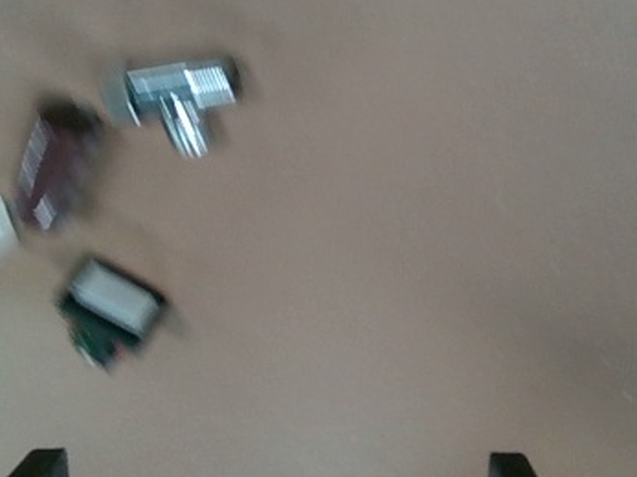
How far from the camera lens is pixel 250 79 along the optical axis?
12.10 inches

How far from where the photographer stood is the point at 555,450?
1.257ft

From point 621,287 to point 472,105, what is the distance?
4.35 inches

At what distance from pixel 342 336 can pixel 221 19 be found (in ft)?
0.562

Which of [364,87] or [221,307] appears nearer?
[364,87]

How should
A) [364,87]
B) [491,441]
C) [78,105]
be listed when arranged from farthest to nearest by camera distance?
[491,441]
[78,105]
[364,87]

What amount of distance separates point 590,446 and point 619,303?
95 mm

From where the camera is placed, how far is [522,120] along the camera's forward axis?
290 mm

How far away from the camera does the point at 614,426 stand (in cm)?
36.6

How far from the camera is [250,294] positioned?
0.372m

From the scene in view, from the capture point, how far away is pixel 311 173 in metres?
0.326

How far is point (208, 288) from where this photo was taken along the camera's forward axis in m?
0.376

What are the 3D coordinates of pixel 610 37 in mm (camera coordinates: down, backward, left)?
(-76, -265, -110)

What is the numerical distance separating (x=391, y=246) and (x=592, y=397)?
0.427 feet

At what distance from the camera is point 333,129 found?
0.311 metres

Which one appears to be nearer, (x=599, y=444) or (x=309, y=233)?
(x=309, y=233)

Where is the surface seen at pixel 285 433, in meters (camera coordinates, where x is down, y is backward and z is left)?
(0.115, -0.423, 0.019)

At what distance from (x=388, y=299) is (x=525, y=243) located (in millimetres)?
74

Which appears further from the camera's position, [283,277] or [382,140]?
[283,277]

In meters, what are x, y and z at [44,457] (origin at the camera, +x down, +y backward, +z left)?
(0.044, -0.144, 0.055)

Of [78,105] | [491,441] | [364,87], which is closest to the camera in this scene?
[364,87]

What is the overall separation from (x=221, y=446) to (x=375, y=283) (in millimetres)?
166

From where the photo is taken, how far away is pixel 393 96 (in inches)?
11.69
